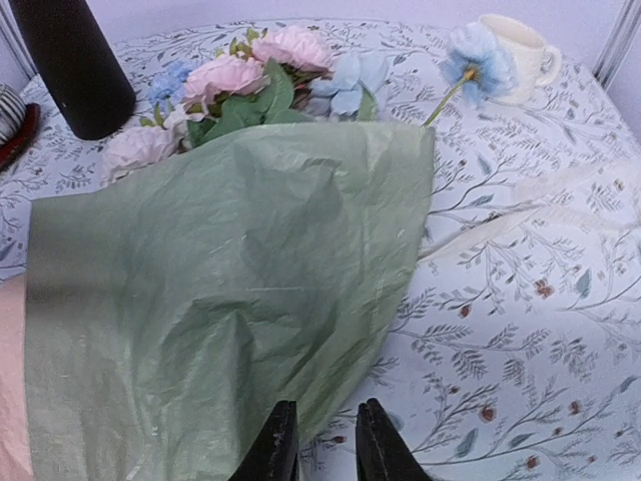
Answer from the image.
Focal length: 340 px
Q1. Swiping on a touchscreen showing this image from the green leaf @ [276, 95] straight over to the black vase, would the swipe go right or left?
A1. left

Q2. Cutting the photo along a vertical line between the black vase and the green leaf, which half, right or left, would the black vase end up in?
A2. left

